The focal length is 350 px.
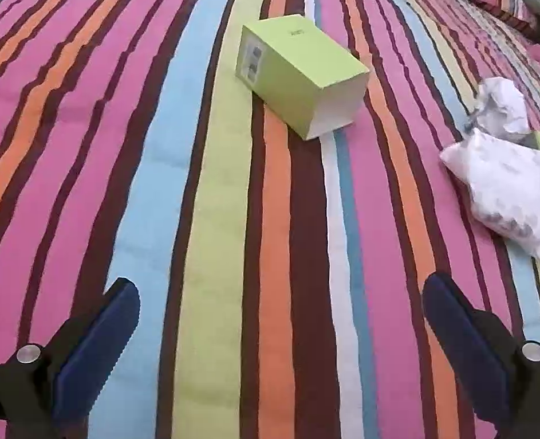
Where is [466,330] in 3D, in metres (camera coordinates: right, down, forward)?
(0.051, 0.030, 0.080)

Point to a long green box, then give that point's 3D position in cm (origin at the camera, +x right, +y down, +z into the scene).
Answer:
(302, 78), at (2.0, -8.8, 20.7)

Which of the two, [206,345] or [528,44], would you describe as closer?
[206,345]

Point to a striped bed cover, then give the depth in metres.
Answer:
[51,157], 0.181 metres

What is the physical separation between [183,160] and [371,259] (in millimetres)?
127

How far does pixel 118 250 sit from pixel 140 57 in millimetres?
164

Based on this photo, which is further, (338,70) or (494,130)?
(494,130)

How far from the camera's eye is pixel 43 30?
23.6 cm

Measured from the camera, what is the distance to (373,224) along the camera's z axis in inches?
8.50

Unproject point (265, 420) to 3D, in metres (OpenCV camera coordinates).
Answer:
(-0.002, 0.092, 0.142)

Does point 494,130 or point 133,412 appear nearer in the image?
point 133,412

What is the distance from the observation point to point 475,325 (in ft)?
0.256

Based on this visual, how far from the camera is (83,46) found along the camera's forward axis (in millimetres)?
237

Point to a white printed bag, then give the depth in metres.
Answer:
(509, 192), 0.212 metres

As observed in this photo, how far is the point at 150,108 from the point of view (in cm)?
22.0

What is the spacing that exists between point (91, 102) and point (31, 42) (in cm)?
11.3

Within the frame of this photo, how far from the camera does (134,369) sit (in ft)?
0.459

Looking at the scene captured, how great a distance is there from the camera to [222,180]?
205 millimetres

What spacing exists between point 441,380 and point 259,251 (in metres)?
0.130

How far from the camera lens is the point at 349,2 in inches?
15.93

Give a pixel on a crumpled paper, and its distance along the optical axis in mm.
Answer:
(501,106), 251 mm
